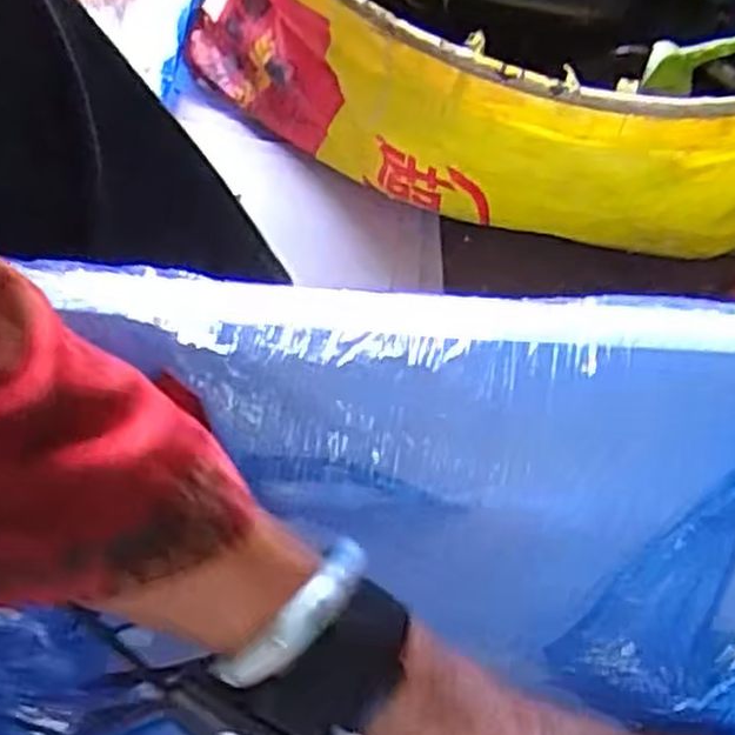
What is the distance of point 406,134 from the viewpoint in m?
0.67

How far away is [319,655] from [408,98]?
43.6 cm

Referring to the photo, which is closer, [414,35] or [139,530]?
[139,530]

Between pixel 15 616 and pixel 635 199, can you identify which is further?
pixel 635 199

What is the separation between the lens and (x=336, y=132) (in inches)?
28.88

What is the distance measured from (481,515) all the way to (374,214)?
1.520 feet

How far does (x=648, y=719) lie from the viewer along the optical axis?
36.3 cm

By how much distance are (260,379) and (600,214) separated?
17.41 inches

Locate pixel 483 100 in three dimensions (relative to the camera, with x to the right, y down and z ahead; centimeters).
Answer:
(7.7, -17.8, 61.2)

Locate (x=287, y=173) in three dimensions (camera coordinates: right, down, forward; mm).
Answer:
(-70, -169, 795)

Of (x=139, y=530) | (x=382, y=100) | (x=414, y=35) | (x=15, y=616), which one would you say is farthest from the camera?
(x=382, y=100)

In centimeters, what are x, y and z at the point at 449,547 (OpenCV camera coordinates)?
(3.3, 7.2, 36.8)

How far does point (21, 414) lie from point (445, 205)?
53.1 cm

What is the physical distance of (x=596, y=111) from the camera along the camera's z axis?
0.60 meters

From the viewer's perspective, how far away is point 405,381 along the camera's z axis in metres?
0.33

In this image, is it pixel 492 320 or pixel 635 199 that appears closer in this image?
pixel 492 320

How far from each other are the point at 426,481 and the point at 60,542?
139 mm

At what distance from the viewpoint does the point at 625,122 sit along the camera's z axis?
1.982 feet

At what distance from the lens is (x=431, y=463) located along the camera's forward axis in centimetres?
34.3

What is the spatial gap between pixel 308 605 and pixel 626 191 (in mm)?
463

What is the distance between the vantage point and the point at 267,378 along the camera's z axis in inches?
12.67

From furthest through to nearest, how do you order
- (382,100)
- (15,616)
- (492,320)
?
(382,100), (15,616), (492,320)

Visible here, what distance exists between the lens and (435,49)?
1.954 ft
